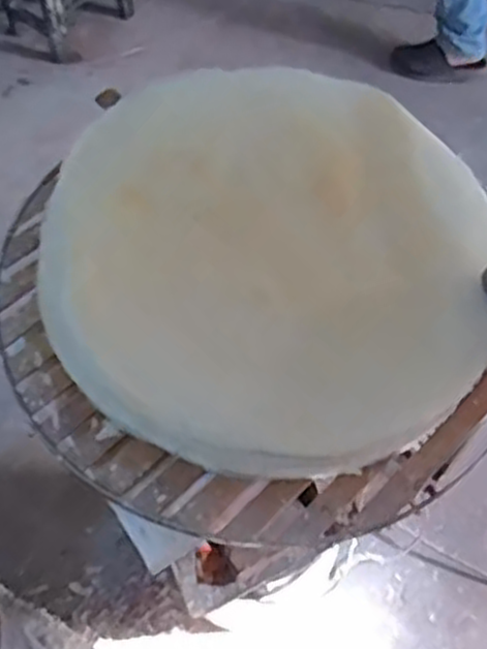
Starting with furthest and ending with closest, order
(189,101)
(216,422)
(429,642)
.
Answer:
(429,642), (189,101), (216,422)

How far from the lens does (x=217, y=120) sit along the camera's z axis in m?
0.722

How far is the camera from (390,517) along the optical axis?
1.966 feet

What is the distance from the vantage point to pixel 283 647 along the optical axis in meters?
1.323

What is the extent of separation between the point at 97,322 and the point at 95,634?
922 mm

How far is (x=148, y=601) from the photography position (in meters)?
1.377

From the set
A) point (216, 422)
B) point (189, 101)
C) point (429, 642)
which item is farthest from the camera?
point (429, 642)

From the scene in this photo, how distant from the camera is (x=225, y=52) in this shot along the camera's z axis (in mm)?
2268

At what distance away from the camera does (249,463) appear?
22.99 inches

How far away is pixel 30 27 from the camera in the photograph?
2.215 meters

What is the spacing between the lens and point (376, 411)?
0.593m

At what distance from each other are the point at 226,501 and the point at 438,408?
176 mm

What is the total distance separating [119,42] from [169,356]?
6.132ft

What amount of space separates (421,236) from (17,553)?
40.93 inches

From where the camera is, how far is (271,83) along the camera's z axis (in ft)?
2.449

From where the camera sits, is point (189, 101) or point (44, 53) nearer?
point (189, 101)

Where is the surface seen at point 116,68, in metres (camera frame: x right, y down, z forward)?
(-0.354, -0.715, 2.222)

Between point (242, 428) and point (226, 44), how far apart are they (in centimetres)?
189.3

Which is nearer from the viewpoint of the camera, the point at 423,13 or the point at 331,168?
the point at 331,168

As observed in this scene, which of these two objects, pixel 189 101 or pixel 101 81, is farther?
pixel 101 81

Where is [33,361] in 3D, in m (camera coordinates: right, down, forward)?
(-0.172, 0.030, 0.661)

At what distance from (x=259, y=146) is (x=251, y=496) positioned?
0.312m

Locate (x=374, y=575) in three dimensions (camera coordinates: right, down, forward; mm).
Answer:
(234, 445, 1396)
